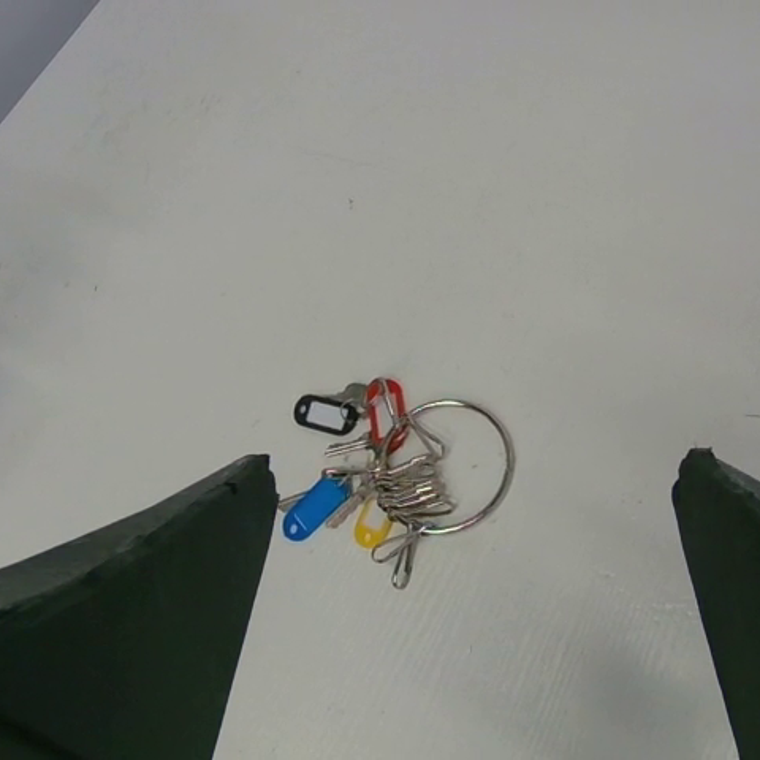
Say whether the red-tagged key at <383, 404> is less than 60 centimeters from the pincer tips. True or false?
=> true
Which way should I jog the tool to line it up with the blue tag at <328, 494>, left or right?
=> left
tcp to the blue tag at <328, 494> along the approach axis, how far
Roughly is fine.
=> 14 centimeters
